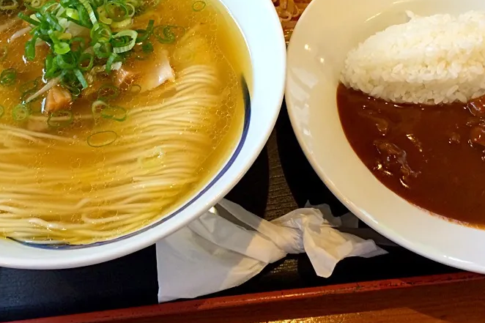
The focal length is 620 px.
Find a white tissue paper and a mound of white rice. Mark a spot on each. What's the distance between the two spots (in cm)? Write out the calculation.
White tissue paper: at (250, 248), depth ≈ 29.8 cm
Mound of white rice: at (456, 58), depth ≈ 35.3 cm
Offset across the image ≈ 15.1 cm
Depth offset = 35.3 - 29.8 = 5.5 cm
Total distance = sqrt(offset across the image^2 + depth offset^2) = sqrt(15.1^2 + 5.5^2) = 16.1 cm
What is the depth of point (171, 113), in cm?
29.9
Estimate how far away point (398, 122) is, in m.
0.345
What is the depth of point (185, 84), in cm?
30.9
